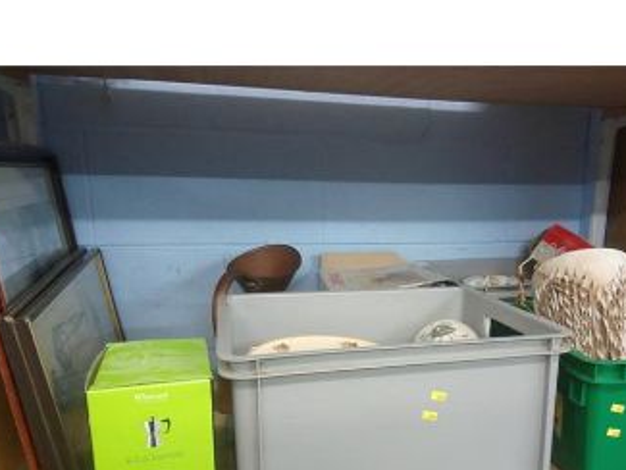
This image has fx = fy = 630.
Which one's further back, the white plate @ x=309, y=343 or the grey plastic crate @ x=386, y=415?
Options: the grey plastic crate | the white plate
the white plate
